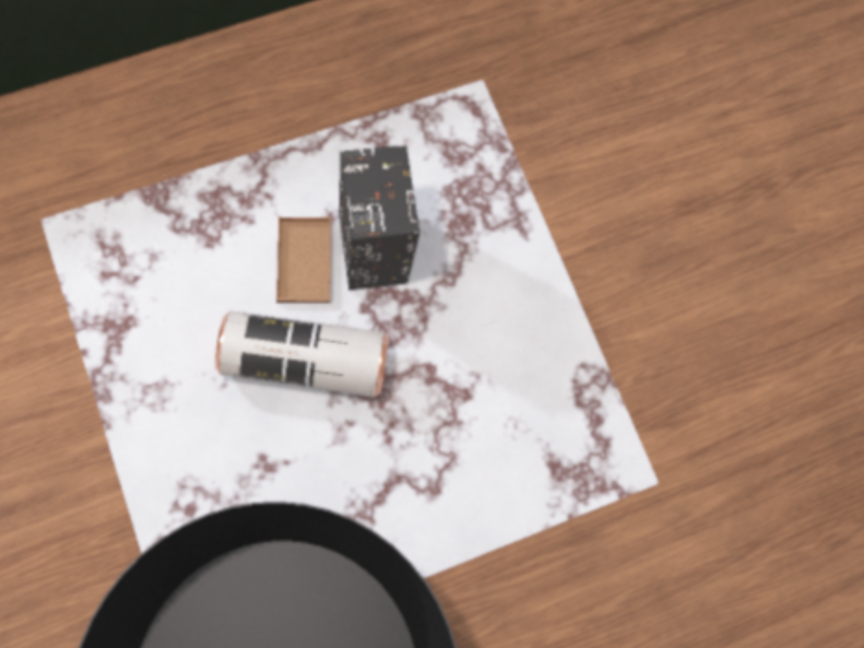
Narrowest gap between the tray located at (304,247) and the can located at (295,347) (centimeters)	2.2
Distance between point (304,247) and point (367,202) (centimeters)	14.5
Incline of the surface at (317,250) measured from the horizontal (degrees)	0
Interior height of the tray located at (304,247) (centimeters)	0.8
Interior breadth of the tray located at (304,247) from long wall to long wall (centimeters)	4.3
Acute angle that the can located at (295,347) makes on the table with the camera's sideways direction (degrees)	7
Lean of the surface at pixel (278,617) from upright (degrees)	90
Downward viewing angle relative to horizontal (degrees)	75
